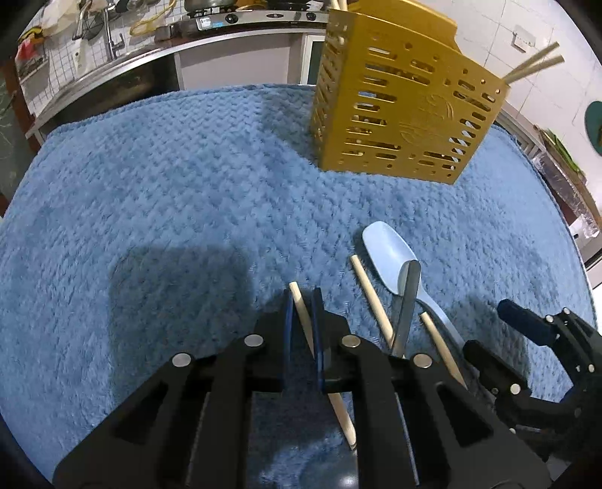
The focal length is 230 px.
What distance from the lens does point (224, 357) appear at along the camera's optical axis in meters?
0.07

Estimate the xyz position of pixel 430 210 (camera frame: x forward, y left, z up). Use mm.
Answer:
(180, -114, 26)

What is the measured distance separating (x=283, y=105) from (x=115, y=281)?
0.25 metres

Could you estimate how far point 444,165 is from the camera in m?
0.19

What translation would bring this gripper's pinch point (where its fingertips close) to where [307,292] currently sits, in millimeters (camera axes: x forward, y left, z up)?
(2, -4, 5)

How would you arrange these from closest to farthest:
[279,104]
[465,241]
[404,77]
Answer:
[404,77] < [465,241] < [279,104]

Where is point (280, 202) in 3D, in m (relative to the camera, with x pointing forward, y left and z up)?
(0.164, 0.015, 0.026)

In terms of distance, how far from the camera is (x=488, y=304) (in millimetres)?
138

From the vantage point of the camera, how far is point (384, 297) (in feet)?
0.44

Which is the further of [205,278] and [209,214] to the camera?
[209,214]

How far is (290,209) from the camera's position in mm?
162

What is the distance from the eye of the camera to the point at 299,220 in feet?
0.52

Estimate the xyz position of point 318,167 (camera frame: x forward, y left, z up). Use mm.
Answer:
(188, -15, 61)

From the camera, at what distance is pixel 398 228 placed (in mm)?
165

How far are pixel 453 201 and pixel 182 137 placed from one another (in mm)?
279

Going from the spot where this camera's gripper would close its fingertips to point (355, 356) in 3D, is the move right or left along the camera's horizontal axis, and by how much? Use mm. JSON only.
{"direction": "right", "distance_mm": 19}

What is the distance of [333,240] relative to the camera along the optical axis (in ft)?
0.50

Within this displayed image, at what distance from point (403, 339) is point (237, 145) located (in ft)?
0.66

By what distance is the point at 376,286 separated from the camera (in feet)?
0.45

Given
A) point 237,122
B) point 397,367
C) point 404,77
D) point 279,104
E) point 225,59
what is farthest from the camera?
point 225,59

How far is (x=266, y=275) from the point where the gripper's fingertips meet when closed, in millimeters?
25

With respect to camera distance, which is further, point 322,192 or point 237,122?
point 237,122

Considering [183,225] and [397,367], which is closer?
[397,367]

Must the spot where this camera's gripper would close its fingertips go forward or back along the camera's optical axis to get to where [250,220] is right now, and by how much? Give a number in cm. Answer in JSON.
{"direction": "forward", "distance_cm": 2.3}

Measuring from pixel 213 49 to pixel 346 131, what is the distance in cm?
90.0

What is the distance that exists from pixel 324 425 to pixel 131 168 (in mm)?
253

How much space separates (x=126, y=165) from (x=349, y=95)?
20.8 cm
